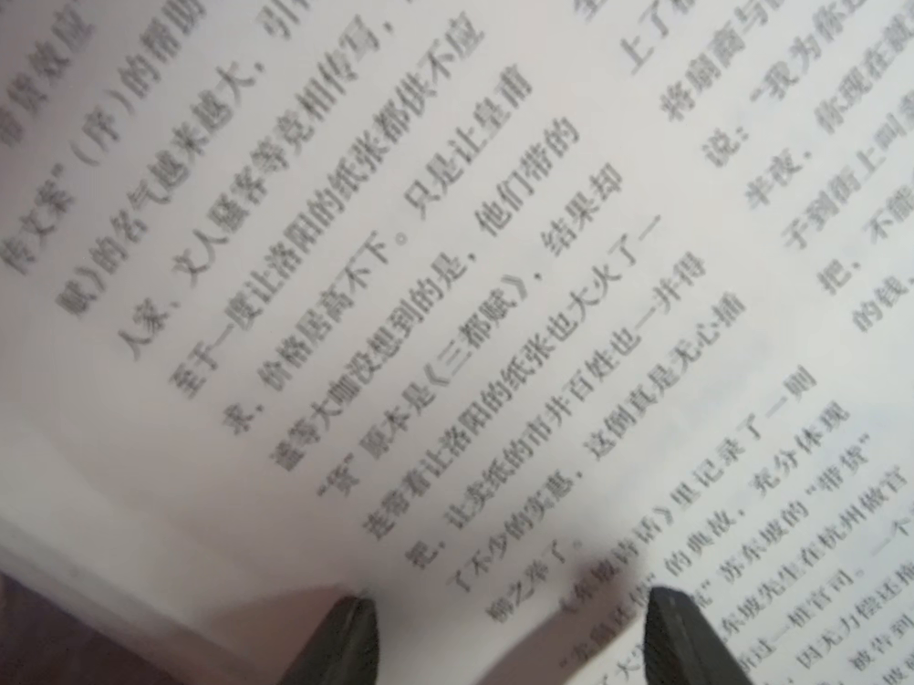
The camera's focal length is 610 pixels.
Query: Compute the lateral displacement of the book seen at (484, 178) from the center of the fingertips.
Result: For the book seen at (484, 178): 0.4 centimetres left.
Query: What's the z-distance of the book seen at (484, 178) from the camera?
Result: 7.9 centimetres.
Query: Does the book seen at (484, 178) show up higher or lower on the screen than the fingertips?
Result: In the camera image, the book seen at (484, 178) appears higher than the fingertips.
